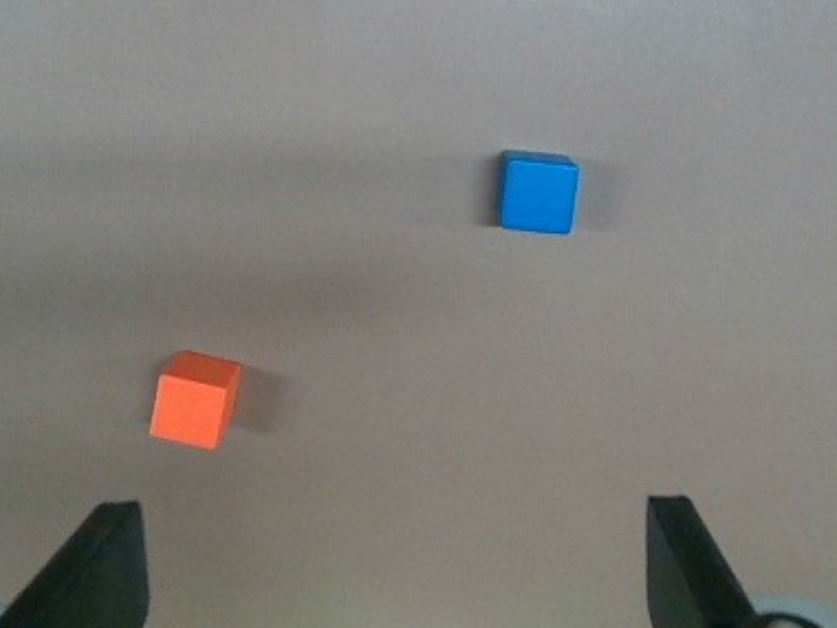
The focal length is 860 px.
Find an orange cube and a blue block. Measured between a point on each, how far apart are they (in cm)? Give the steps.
Orange cube: at (194, 402), depth ≈ 62.1 cm
Blue block: at (538, 181), depth ≈ 58.8 cm
Offset in the image plane ≈ 29.4 cm
Depth offset = 62.1 − 58.8 = 3.3 cm
Distance = √(offset in the image plane² + depth offset²) = √(29.4² + 3.3²) = 29.6 cm
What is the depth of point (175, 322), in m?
0.658
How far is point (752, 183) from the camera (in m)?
0.639
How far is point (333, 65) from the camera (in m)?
0.621
